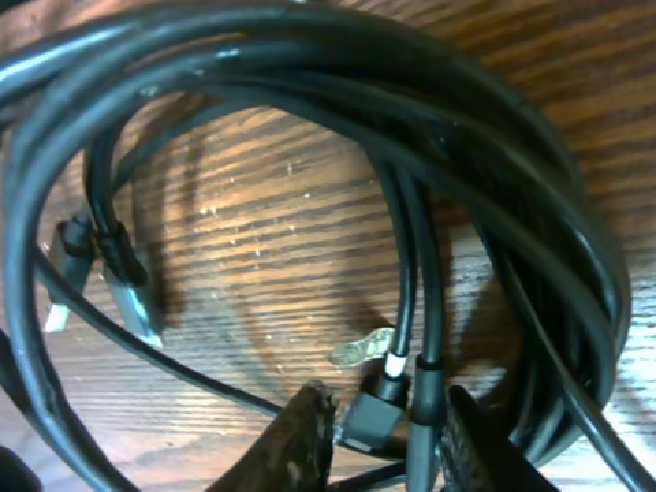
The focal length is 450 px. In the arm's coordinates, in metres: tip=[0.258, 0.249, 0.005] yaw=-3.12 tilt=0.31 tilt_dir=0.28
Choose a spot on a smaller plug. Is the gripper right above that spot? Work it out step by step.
Smaller plug: at (71, 248)
Where the gripper would land: (407, 369)
Offset right in the picture: about -0.094 m
Offset up in the picture: about 0.017 m
Picture right, in the arm's axes = (cos(yaw), sin(yaw)) = (cos(-3.12), sin(-3.12)) = (-1.000, -0.022)
Picture up, in the arm's axes = (-sin(yaw), cos(yaw)) = (0.022, -1.000)
Move = offset right * picture right + offset up * picture up = -0.094 * (-1.000, -0.022) + 0.017 * (0.022, -1.000) = (0.094, -0.015) m
Goal = tip + move = (0.258, 0.249) + (0.094, -0.015) = (0.352, 0.234) m
Length of the move = sqrt(0.094^2 + (-0.015)^2) = 0.095 m
Lined up (within 0.02 m)? 0.095 >= 0.02, so no
